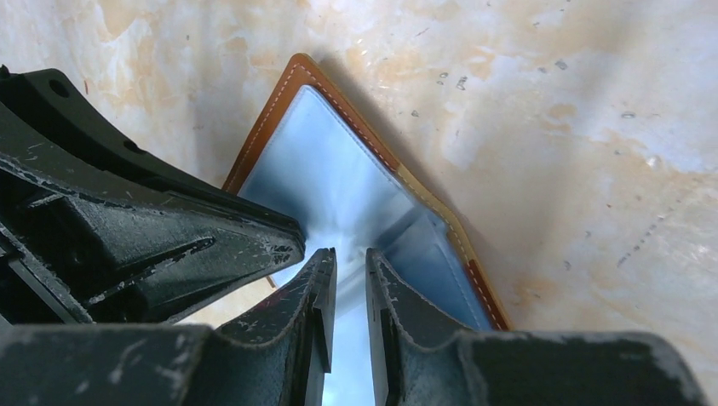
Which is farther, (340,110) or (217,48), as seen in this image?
(217,48)

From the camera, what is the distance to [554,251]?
11.7 cm

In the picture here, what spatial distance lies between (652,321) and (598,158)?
51 millimetres

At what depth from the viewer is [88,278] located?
0.133m

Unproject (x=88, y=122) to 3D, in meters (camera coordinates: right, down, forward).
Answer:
(-0.109, -0.032, 0.147)

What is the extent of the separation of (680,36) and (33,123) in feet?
0.676

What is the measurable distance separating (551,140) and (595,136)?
0.011 metres

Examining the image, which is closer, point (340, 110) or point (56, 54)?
point (340, 110)

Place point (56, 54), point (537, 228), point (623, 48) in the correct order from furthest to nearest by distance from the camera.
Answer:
point (56, 54), point (537, 228), point (623, 48)

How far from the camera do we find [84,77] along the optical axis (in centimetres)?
25.0

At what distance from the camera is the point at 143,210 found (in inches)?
5.01

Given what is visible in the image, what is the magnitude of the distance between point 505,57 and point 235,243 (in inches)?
4.52

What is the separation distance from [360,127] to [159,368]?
0.375ft

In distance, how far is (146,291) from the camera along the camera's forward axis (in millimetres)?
144

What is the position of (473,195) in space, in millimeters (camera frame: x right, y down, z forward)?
(39, -3, 127)

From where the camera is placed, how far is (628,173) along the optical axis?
101 millimetres

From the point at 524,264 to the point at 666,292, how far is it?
0.038 meters

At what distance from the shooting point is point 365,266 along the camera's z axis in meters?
0.143

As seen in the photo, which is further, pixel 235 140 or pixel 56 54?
pixel 56 54

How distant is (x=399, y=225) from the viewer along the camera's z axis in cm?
13.6

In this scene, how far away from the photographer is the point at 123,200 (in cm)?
12.5

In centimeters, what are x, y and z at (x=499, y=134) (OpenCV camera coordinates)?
(4.5, -2.2, 11.7)

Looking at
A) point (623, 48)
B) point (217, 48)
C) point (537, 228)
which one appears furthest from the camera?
point (217, 48)
